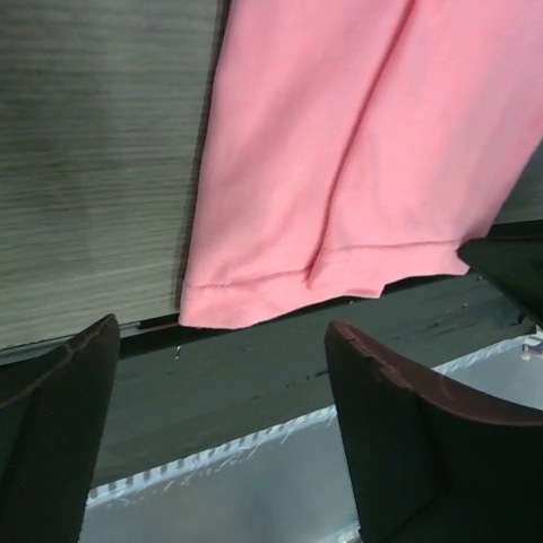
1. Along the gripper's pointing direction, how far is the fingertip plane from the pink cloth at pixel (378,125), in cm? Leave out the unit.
8.1
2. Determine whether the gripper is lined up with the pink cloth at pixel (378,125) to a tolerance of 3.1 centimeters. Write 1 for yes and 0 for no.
0
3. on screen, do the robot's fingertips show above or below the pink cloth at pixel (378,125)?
below
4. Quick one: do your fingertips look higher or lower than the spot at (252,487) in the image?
higher
